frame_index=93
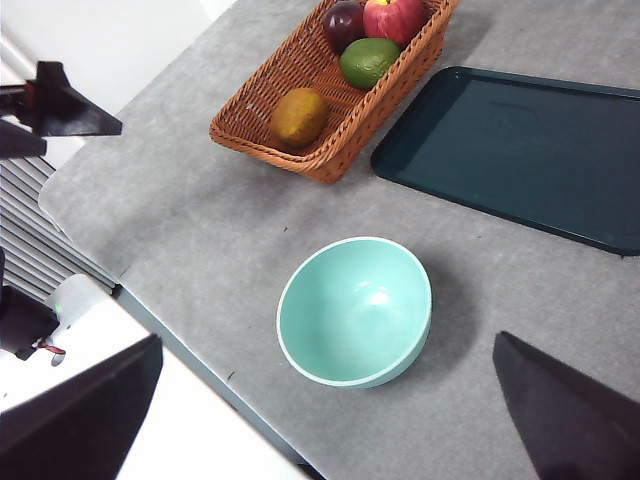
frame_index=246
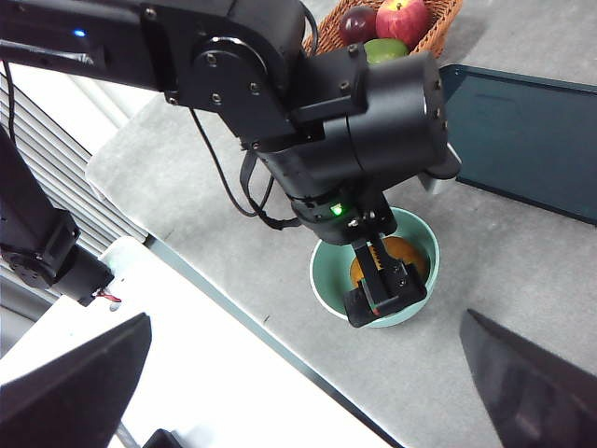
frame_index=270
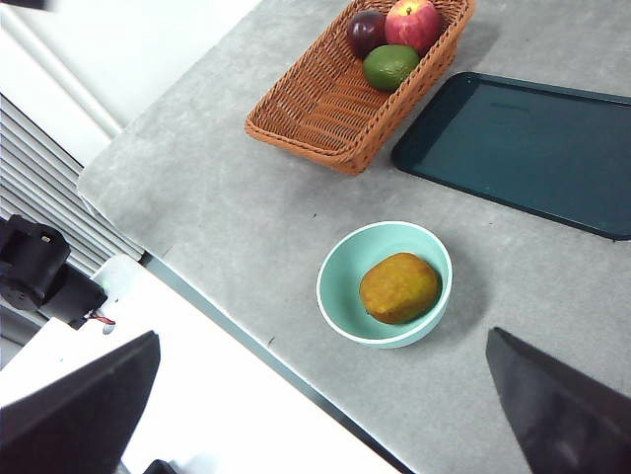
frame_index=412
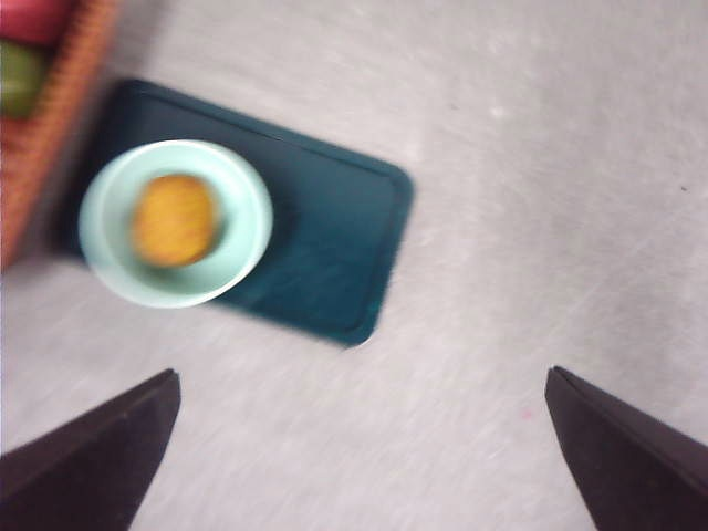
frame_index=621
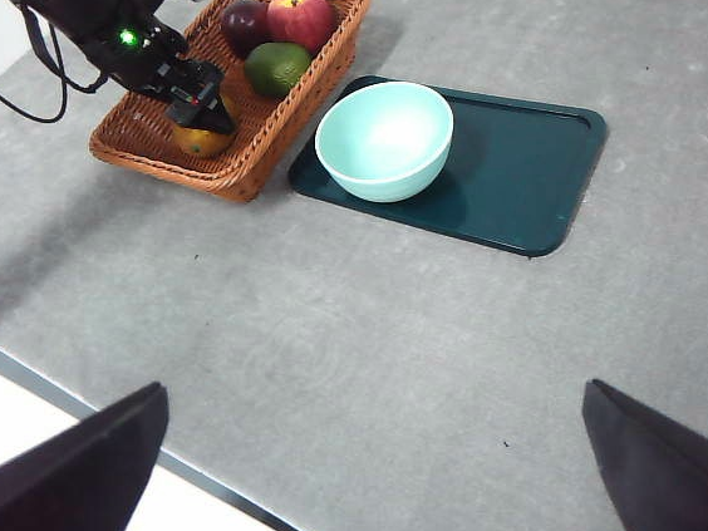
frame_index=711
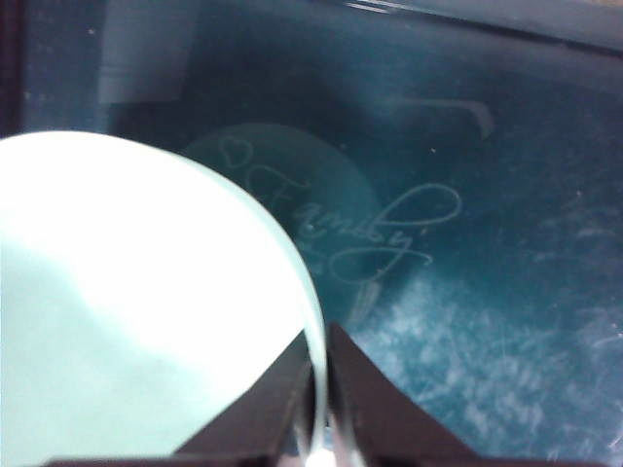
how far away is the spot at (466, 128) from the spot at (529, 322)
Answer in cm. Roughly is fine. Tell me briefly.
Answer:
Approximately 6cm.
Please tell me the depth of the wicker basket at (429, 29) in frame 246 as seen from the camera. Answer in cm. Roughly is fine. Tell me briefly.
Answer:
56cm.
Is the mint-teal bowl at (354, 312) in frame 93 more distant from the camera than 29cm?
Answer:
yes
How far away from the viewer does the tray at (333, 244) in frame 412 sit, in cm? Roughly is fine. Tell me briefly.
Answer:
Approximately 41cm.
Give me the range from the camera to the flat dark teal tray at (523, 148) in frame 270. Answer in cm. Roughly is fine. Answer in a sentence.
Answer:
I'd say 47cm.
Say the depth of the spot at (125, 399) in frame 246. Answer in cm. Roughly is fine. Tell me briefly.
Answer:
Close to 11cm.
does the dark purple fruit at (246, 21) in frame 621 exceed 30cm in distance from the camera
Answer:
yes
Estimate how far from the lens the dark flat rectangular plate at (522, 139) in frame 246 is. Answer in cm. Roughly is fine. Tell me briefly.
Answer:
Somewhere near 46cm.
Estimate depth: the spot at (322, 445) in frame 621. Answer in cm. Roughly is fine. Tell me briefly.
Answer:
Roughly 41cm.
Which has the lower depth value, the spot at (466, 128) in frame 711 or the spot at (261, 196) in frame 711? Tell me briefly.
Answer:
Should be the spot at (466, 128) in frame 711.
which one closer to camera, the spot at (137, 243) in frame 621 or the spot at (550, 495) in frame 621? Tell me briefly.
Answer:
Should be the spot at (550, 495) in frame 621.
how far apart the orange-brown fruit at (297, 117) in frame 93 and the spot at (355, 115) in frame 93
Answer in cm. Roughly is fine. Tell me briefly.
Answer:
About 7cm apart.
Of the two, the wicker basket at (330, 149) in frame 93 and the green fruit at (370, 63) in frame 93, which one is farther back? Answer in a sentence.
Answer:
That would be the green fruit.
